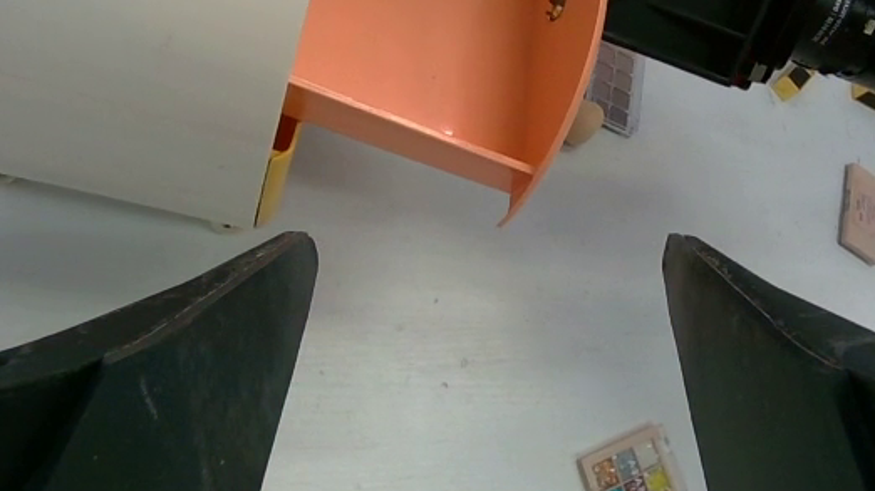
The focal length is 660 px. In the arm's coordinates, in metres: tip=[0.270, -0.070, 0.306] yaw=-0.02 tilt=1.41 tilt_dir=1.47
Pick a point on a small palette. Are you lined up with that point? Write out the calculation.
Small palette: pixel (632, 481)
Going straight down, the gripper lands at: (281, 422)
Offset right in the image ≈ 0.238 m
Offset up in the image ≈ -0.023 m
Image right, in the arm's axes = (cos(yaw), sin(yaw)) = (cos(-0.02), sin(-0.02)) = (1.000, -0.020)
Image up, in the arm's axes = (-sin(yaw), cos(yaw)) = (0.020, 1.000)
Move = offset right × image right + offset up × image up = 0.238 × (1.000, -0.020) + (-0.023) × (0.020, 1.000) = (0.238, -0.028) m
Target = tip + move = (0.270, -0.070) + (0.238, -0.028) = (0.508, -0.098) m
Length of the move = √(0.238² + (-0.028)²) = 0.240 m
Lined up (within 0.02 m)? 0.240 ≥ 0.02, so no
